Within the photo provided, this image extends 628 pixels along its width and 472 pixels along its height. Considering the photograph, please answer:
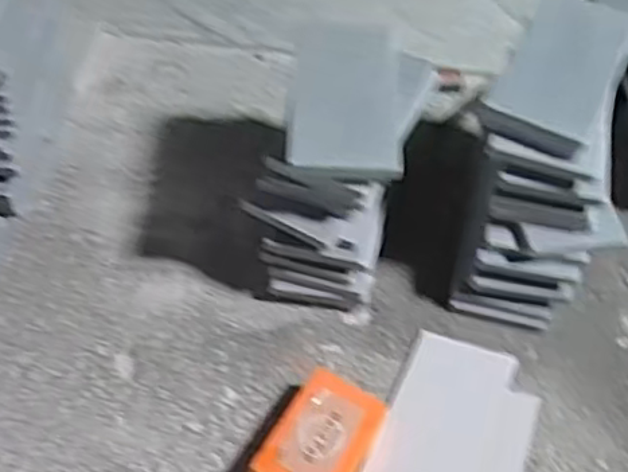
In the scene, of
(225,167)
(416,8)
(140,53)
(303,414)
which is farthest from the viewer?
(416,8)

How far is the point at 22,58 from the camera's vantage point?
0.61 meters

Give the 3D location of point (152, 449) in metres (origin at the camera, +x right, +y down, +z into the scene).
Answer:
(-0.116, 0.154, 0.565)

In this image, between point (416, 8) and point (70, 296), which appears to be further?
point (416, 8)

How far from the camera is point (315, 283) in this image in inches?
24.68

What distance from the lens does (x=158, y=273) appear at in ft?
2.17

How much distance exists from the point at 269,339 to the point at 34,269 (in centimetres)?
20.5

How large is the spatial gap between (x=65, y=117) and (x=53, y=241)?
147 millimetres

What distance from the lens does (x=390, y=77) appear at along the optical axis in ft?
1.98

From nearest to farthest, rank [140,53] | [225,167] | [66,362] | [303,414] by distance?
[303,414] → [66,362] → [225,167] → [140,53]

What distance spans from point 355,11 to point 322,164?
38.0 cm

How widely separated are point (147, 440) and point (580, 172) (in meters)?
0.36

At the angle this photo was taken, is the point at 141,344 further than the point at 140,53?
No

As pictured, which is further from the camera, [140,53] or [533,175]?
[140,53]

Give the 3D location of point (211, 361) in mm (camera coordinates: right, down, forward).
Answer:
(-79, 97, 610)

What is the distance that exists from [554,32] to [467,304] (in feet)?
0.72

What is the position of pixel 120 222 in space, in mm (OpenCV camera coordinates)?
(-168, -12, 691)

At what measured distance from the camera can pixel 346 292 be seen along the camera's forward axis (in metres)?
0.62

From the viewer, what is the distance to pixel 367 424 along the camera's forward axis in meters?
0.56

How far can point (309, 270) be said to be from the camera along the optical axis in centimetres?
61.9

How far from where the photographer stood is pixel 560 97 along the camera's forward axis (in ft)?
1.88

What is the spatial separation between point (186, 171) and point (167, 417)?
248mm

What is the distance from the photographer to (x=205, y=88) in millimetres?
798
